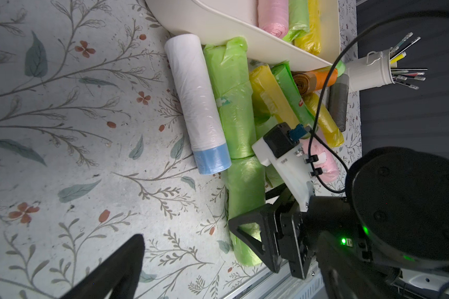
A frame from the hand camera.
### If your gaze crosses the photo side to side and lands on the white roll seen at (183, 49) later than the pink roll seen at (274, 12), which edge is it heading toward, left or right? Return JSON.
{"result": "left"}

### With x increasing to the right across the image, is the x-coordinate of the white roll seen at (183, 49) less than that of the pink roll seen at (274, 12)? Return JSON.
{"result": "yes"}

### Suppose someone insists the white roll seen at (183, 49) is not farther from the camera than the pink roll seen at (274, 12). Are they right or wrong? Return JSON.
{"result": "right"}

